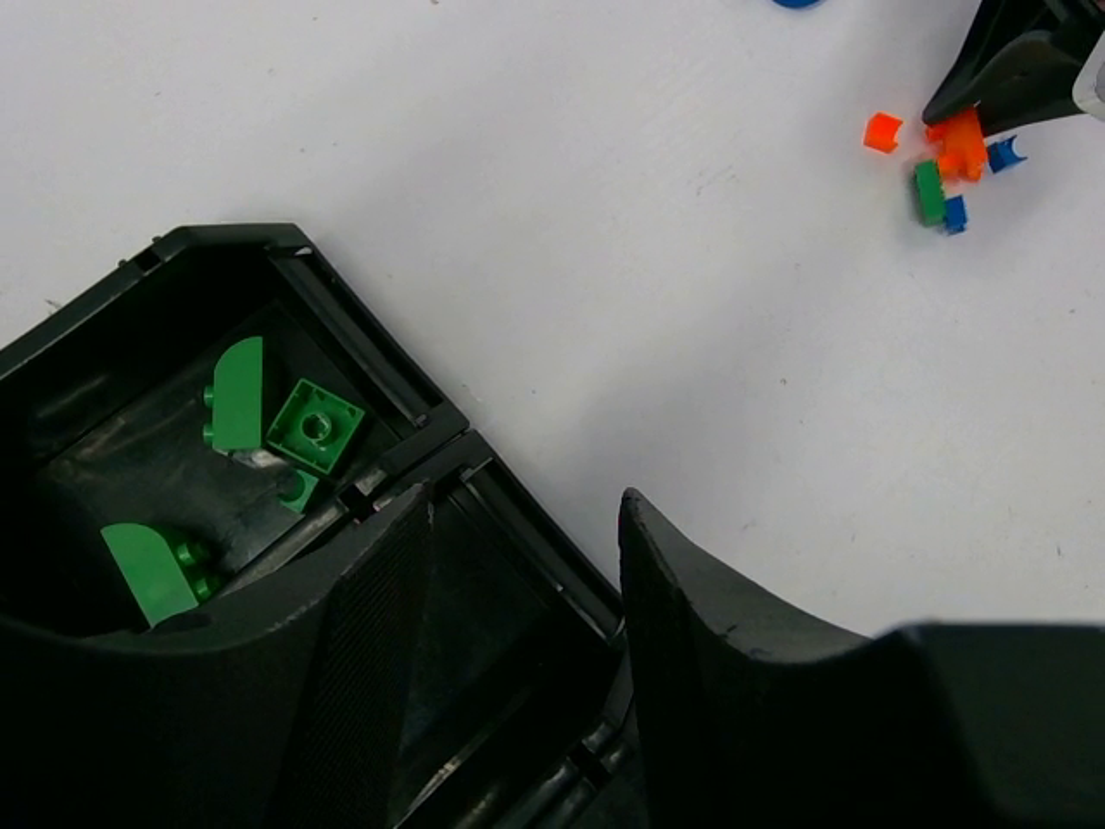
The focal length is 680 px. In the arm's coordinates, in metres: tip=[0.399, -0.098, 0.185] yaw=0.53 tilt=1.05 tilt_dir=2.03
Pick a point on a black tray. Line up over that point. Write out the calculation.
Black tray: pixel (225, 242)
Spot straight below the gripper: (498, 512)
Gap right in the picture ≈ -0.105 m
Gap up in the picture ≈ 0.099 m
Picture right, in the arm's axes = (cos(yaw), sin(yaw)) = (cos(0.53), sin(0.53)) = (0.863, 0.506)
Picture up, in the arm's axes = (-sin(yaw), cos(yaw)) = (-0.506, 0.863)
Move = gap right * picture right + gap up * picture up = -0.105 * (0.863, 0.506) + 0.099 * (-0.506, 0.863) = (-0.141, 0.032) m
New position = tip + move = (0.399, -0.098) + (-0.141, 0.032) = (0.258, -0.066) m
Length of the move = sqrt((-0.141)^2 + 0.032^2) = 0.145 m
Lined up before moving (within 0.02 m)? 0.145 >= 0.02, so no
